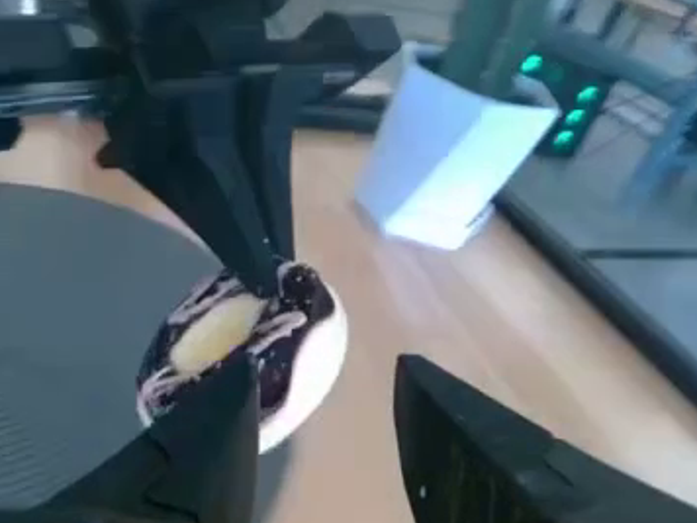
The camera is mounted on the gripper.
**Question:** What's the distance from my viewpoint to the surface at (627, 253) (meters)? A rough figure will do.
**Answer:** Looks like 2.88 m.

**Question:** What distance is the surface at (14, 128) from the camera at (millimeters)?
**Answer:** Approximately 204 mm.

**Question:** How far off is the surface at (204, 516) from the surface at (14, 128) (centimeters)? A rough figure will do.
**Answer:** I get 18 cm.

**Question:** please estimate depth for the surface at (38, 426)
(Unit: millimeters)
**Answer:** Looks like 303 mm.

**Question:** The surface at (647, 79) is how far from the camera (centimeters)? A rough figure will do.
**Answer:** I'd estimate 333 cm.

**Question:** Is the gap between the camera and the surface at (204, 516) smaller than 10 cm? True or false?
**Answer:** true

